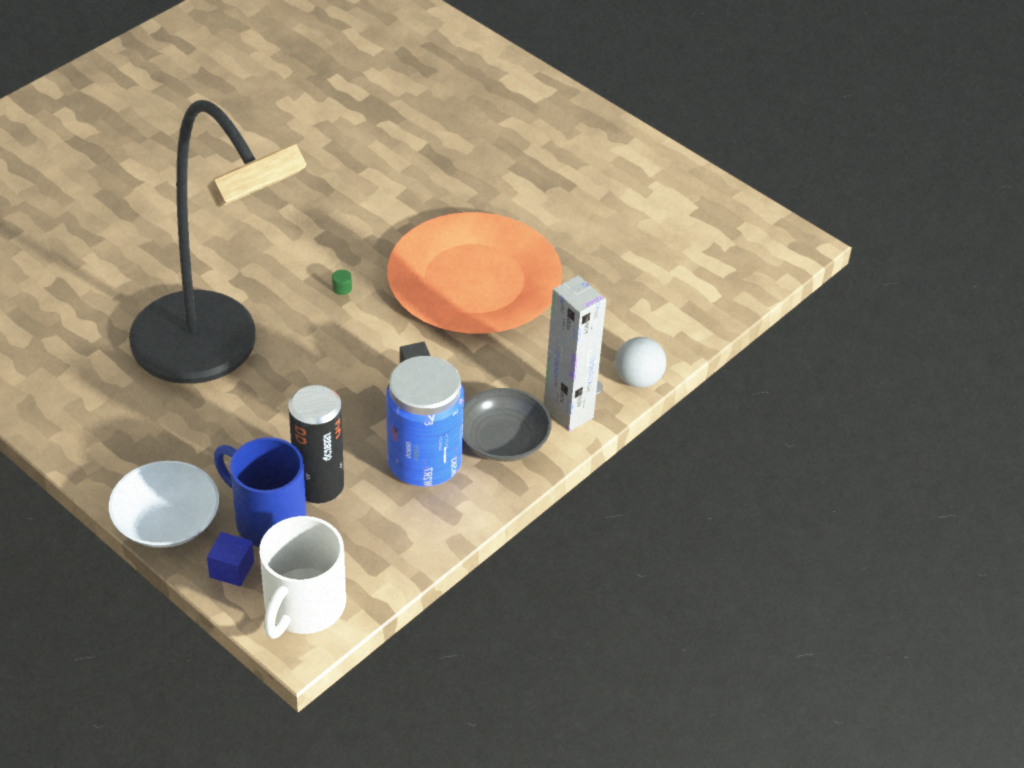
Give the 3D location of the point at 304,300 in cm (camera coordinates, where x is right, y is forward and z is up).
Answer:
(-24.0, 220.3, 9.7)

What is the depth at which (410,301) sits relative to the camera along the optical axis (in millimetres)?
2190

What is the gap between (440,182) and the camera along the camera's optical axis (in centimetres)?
235.3

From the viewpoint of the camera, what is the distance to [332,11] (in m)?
2.583

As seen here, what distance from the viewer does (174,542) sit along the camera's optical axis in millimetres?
1916

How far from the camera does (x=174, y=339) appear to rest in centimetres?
212.7

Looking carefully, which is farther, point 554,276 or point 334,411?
point 554,276

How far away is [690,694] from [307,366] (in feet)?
2.894

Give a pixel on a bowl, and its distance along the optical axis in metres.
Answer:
[505, 424], 2.079 metres

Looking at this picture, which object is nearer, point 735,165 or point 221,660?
point 221,660

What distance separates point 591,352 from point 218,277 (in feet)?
1.596

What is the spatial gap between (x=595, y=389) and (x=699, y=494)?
0.936 m

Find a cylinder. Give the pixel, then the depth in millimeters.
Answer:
(342, 282), 2196 millimeters

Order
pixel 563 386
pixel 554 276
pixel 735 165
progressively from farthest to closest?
1. pixel 735 165
2. pixel 554 276
3. pixel 563 386

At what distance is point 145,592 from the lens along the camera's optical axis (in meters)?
2.790

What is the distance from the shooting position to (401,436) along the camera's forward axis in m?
1.965

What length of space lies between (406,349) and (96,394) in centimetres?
34.7

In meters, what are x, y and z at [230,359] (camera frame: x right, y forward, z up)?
(-0.312, 2.109, 0.027)

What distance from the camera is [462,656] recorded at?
2.735 metres
